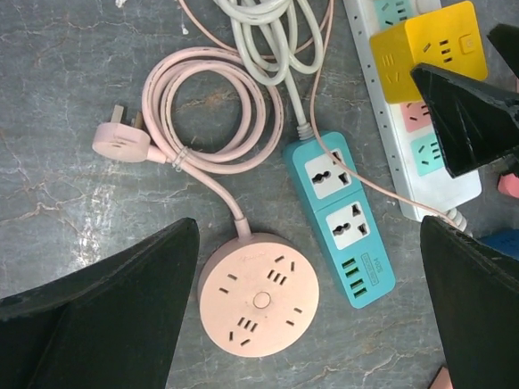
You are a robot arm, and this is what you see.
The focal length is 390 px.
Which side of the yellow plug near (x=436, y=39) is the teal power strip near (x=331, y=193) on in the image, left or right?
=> left
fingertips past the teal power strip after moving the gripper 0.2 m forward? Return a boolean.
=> True
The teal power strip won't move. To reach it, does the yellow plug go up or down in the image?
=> down
